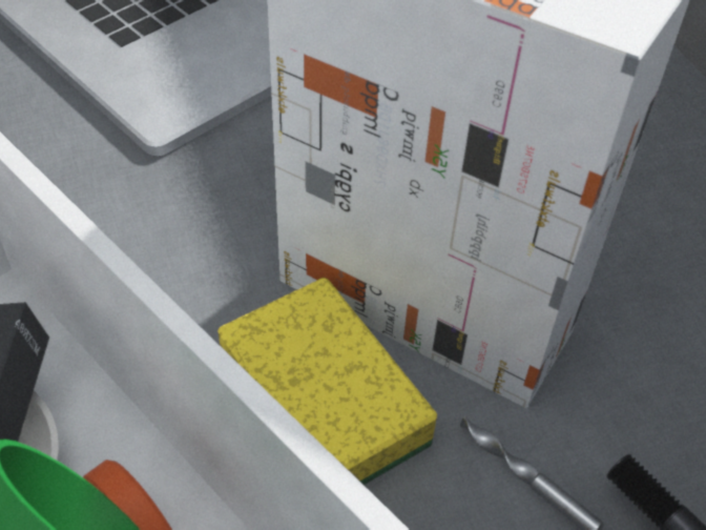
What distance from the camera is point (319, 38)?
38.5 cm

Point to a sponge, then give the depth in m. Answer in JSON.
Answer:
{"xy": [333, 379], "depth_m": 0.452}

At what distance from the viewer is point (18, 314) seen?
41.2 cm

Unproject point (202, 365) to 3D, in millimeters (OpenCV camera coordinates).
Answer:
(-56, 37, 350)

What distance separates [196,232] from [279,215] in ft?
0.277

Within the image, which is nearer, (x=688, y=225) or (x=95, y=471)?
(x=95, y=471)

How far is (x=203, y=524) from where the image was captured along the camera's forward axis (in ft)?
1.408

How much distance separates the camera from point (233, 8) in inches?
26.43

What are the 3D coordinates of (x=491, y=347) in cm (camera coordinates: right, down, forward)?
(6.7, 4.0, 46.0)

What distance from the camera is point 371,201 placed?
43.6 centimetres

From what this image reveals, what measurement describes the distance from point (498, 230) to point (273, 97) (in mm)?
117

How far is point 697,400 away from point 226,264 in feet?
0.852

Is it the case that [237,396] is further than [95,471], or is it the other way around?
[95,471]

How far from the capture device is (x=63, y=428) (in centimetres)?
45.8

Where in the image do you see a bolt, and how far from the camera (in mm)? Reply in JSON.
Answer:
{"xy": [652, 496], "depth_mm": 421}

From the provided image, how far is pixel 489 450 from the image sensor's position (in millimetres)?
459

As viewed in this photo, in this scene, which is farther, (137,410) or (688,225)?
(688,225)

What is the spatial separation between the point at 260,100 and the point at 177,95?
0.054 m

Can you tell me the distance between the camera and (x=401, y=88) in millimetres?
379
